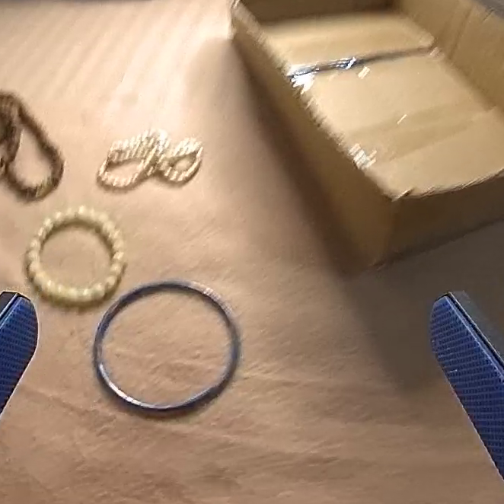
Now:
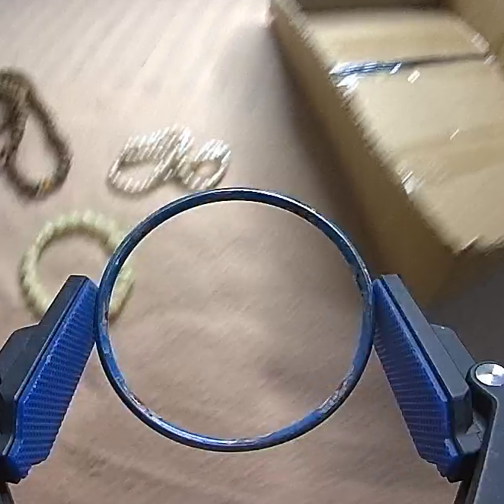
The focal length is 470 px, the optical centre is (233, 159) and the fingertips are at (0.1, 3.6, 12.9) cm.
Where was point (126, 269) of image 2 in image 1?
[119, 252]
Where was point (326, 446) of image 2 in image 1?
[306, 388]
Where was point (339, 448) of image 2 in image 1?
[316, 389]
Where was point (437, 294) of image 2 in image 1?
[387, 245]
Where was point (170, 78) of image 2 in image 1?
[146, 90]
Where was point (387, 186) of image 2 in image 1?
[341, 165]
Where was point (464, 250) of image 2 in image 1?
[400, 199]
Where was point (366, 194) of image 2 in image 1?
[322, 174]
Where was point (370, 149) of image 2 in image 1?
[325, 136]
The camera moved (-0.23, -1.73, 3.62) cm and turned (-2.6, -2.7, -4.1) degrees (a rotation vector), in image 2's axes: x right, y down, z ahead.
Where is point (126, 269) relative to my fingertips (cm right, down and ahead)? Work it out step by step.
Match in image 1: (119, 252)
Lens distortion: small
Corrected for the turn = (119, 252) rotated by (2.6, 2.7, 4.1) degrees = (137, 222)
Parallax in y = 222 − 269 = -47 px
Pixels from centre = 222 − 159 = 63 px
Depth = (focal length × move down − pixels from centre × move ahead) / parallax = (470 × (-1.73) − 63 × 3.62) / (-47) = (-813.1 − 228.06) / (-47) = -1041.16 / (-47) = 22.2 cm
Right of the camera ≈ -5.2 cm
Down from the camera ≈ 5.4 cm
From the fingertips = (right, down, depth) − fingertips = (-5.2, 5.4, 22.2) − (0.1, 3.6, 12.9) = (-5.3, 1.8, 9.3) cm
Would closing now pinch that exact spot? no
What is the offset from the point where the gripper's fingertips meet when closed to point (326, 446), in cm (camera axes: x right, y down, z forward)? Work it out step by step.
Match in image 1: (306, 388)
Lens distortion: too large to triangulate
Depth ≈ 16.0 cm
Right of the camera ≈ 3.7 cm
Down from the camera ≈ 11.5 cm
From the fingertips = (right, down, depth) − fingertips = (3.7, 11.5, 16.0) − (0.1, 3.6, 12.9) = (3.6, 7.9, 3.1) cm
Would closing now pinch that exact spot? no
